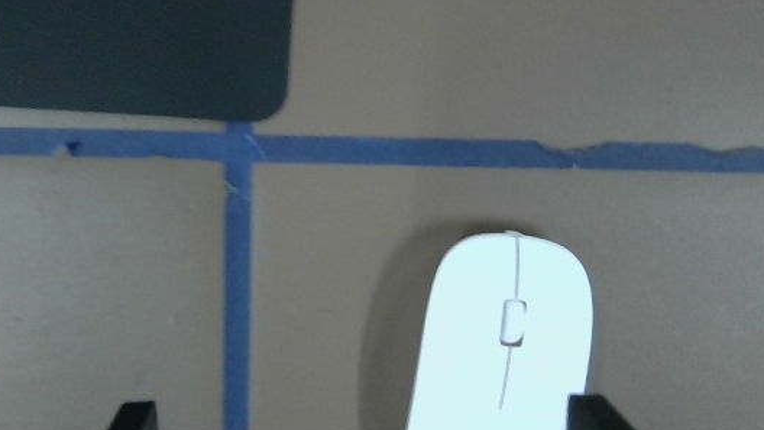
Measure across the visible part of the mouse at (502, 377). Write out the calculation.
Physical span ≈ 5.7 cm
Opposite edges: (418, 363), (582, 392)
Span in the image = √((582 − 418)² + (392 − 363)²) = 167 px
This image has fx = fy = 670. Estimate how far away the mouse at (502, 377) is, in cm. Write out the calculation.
Depth = focal length × physical span ÷ span in the image = 670 × 5.7 ÷ 167 = 22.9 cm
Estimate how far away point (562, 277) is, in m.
0.23
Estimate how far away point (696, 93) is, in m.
0.23
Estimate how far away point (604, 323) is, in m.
0.25
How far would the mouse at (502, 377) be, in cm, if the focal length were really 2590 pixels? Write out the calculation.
Depth = focal length × physical span ÷ span in the image = 2590 × 5.7 ÷ 167 = 88.4 cm
